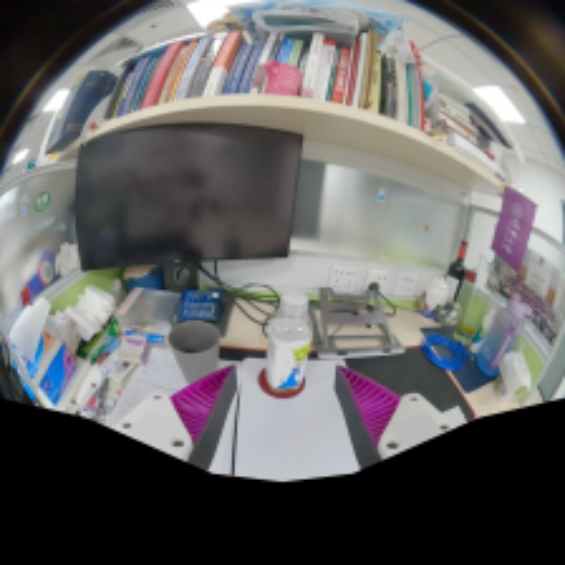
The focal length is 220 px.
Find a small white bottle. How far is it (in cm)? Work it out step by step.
Pixel: (286, 349)
Edges: (268, 341), (311, 341)
Size in the image = 311 − 268 = 43 px
Physical size ≈ 6.3 cm
Distance = focal length × physical size / size in the image = 220 × 6.3 / 43 = 32.2 cm
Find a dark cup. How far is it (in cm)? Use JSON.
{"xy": [195, 336], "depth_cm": 36.6}
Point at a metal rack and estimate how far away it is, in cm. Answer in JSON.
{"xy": [349, 316], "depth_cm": 53.9}
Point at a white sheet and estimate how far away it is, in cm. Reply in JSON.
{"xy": [283, 450], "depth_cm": 25.2}
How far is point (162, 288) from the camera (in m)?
0.579
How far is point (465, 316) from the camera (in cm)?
52.1
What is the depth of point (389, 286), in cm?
65.6
